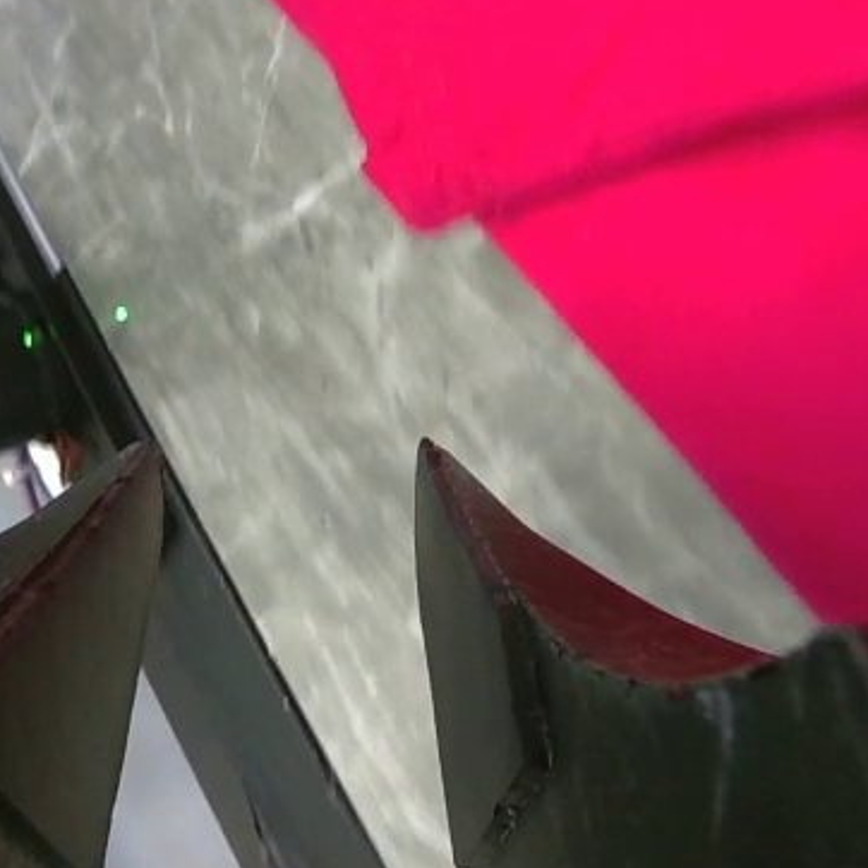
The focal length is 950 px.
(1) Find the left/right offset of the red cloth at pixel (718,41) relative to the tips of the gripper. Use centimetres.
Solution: 5.5 cm to the right.
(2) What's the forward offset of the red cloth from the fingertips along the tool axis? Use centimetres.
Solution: 2.3 cm.
